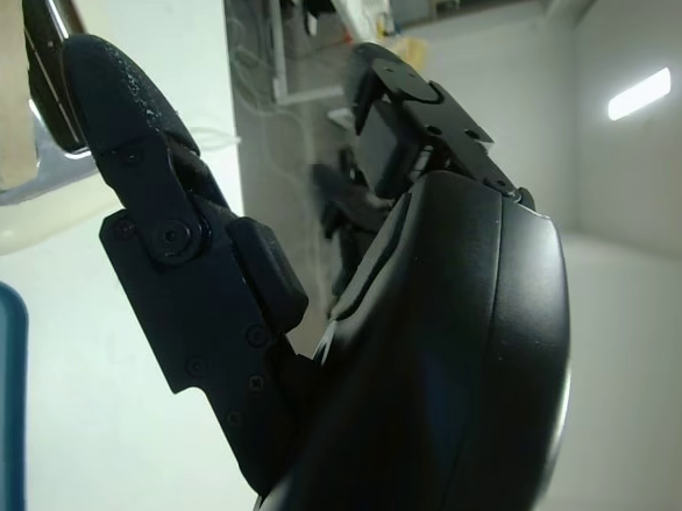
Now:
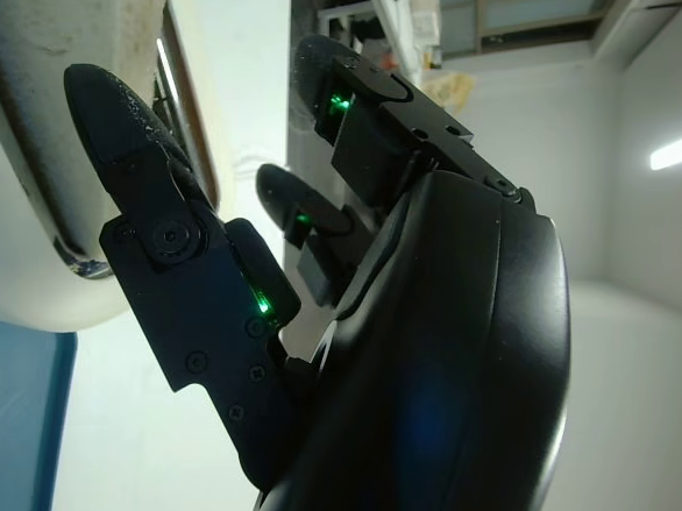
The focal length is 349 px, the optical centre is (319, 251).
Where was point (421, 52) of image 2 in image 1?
[373, 21]
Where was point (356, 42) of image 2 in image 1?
[311, 18]
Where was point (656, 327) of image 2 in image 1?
[627, 270]
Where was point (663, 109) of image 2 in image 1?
[617, 59]
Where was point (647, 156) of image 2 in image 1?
[605, 104]
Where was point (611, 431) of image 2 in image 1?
[593, 372]
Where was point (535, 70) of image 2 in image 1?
[491, 32]
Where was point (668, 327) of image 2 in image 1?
[638, 268]
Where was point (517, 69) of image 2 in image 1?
[473, 32]
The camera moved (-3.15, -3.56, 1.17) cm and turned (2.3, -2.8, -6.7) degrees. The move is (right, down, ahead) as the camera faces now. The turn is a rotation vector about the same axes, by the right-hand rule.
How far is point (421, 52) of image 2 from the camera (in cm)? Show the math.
Match in image 1: (373, 21)
Lens distortion: small
With the camera's turn undone = (373, 21) rotated by (-2.3, 2.8, 6.7) degrees = (414, 47)
Shift in x = 414 − 421 = -7 px, too small to triangulate
Depth by eye ≈ 167.8 cm
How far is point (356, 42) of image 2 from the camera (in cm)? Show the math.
Match in image 1: (311, 18)
Lens distortion: small
With the camera's turn undone = (311, 18) rotated by (-2.3, 2.8, 6.7) degrees = (354, 39)
Shift in y = 39 − 42 = -3 px, too small to triangulate
Depth by eye ≈ 279.5 cm
